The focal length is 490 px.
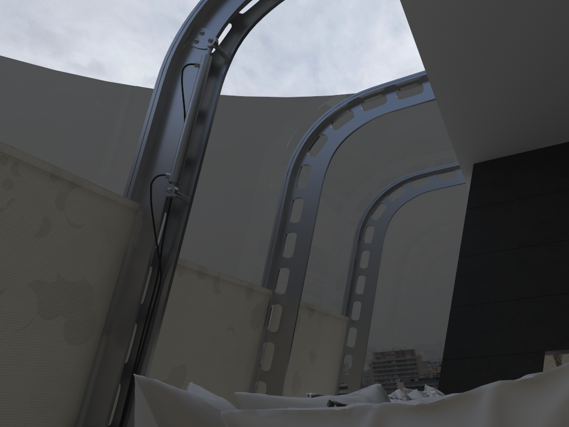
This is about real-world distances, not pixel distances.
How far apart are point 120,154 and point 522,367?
3494 millimetres

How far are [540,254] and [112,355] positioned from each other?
351 centimetres

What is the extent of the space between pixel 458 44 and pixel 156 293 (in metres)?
2.31

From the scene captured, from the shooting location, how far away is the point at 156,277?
2508 millimetres

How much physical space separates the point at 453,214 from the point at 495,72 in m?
2.34

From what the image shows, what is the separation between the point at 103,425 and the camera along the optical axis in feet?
7.56

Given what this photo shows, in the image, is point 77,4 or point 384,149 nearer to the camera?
point 77,4

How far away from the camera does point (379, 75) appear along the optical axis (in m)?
3.86

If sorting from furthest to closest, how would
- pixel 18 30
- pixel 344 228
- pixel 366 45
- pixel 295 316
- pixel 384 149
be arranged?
pixel 344 228, pixel 384 149, pixel 295 316, pixel 366 45, pixel 18 30

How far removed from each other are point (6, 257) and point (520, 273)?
3.86 metres

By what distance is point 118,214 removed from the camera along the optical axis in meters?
2.47

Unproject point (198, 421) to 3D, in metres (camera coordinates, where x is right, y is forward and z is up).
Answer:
(-0.15, 0.88, -0.37)

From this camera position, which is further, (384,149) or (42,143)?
(384,149)

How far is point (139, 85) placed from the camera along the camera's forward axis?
8.63 feet

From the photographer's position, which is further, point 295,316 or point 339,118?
point 339,118

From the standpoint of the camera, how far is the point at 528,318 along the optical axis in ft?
13.4

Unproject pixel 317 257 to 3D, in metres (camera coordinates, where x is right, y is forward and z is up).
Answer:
(0.32, 4.80, -0.43)

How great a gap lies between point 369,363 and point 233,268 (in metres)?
2.54

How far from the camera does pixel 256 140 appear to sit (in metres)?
3.68

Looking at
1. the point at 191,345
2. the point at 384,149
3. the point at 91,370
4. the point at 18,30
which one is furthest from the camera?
the point at 384,149

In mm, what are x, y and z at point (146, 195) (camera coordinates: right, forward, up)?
(-735, 2624, 96)

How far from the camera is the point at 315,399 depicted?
1.50m

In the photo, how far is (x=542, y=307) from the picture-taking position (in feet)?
13.3
